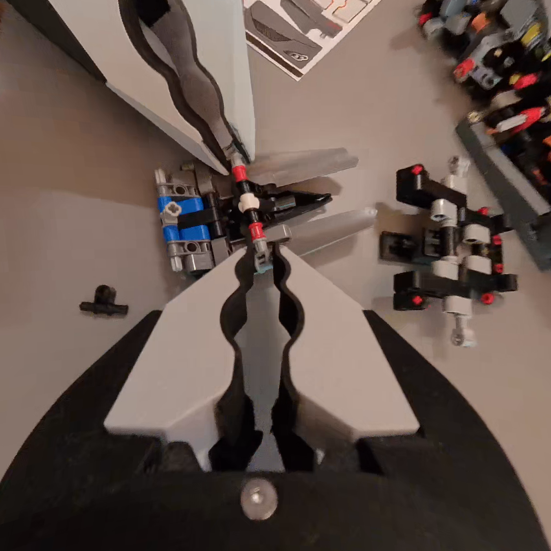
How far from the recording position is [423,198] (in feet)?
0.544

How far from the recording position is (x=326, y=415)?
6.6cm

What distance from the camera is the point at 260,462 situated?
153 mm

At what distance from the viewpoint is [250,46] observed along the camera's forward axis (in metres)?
0.208

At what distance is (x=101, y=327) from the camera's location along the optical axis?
16.2 cm

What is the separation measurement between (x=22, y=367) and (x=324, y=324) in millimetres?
159

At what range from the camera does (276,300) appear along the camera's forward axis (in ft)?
0.563

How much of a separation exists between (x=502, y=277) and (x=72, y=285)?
0.740 ft

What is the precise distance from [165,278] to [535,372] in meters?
0.203

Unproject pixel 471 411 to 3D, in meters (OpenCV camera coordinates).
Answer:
(0.041, 0.029, 0.069)

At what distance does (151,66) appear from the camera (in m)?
0.130

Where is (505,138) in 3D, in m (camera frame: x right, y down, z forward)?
(0.140, -0.083, 0.201)

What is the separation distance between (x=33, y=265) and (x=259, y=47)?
19.1 centimetres

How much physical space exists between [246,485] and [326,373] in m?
0.032

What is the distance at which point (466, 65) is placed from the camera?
7.63 inches

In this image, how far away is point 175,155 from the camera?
18.7 centimetres

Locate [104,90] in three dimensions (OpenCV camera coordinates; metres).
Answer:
(-0.106, -0.114, 0.193)
